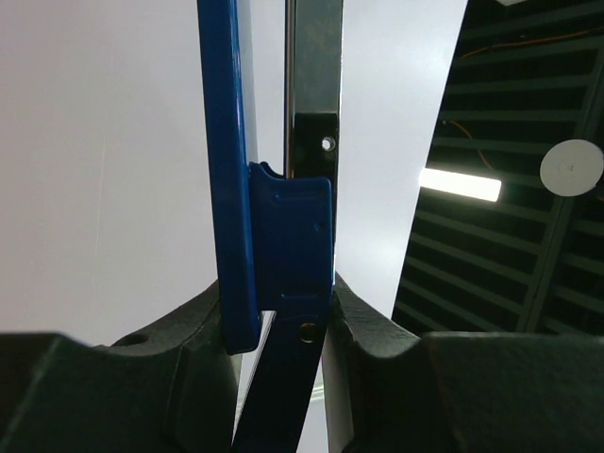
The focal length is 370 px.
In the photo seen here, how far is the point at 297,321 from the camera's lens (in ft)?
0.335

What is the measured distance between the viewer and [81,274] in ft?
1.878

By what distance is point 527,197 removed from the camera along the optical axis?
4.812ft

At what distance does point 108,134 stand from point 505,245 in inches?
59.59

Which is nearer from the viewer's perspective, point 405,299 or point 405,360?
point 405,360

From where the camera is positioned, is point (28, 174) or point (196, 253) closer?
point (28, 174)

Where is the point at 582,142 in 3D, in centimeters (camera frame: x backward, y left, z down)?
(-127.4, -99.4, -28.4)

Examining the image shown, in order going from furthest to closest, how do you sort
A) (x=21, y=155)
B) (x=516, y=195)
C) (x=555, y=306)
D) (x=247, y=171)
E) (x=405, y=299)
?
(x=405, y=299) > (x=516, y=195) > (x=555, y=306) > (x=21, y=155) > (x=247, y=171)

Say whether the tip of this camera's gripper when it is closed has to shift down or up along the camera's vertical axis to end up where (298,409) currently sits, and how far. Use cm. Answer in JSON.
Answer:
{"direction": "down", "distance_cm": 3.6}

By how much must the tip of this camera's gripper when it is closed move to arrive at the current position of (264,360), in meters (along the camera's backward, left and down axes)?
(0.042, 0.004, 0.020)

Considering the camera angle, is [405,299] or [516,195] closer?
[516,195]

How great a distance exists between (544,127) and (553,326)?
2.495 feet

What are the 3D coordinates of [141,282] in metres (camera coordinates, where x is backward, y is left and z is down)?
(-0.618, 0.267, 0.099)

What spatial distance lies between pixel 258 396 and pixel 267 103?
23.08 inches

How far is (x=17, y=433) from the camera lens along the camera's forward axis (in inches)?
1.20

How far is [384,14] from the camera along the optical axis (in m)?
0.703

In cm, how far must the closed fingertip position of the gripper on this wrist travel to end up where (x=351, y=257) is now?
66.7

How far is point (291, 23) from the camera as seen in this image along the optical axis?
0.093 metres

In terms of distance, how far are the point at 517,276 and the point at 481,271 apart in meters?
0.169

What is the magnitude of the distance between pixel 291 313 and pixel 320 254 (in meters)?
0.019

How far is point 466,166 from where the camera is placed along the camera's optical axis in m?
1.736

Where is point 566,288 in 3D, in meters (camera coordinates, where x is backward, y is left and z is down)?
(-1.314, -0.967, 0.232)

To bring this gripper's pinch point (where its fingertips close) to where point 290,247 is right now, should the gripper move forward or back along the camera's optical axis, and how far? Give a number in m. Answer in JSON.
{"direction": "back", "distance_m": 0.053}

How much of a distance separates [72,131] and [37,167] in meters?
0.069

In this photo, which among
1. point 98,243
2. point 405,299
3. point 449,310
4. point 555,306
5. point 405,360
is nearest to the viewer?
point 405,360

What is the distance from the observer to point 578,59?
139.8 centimetres

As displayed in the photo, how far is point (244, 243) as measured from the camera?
9.1 centimetres
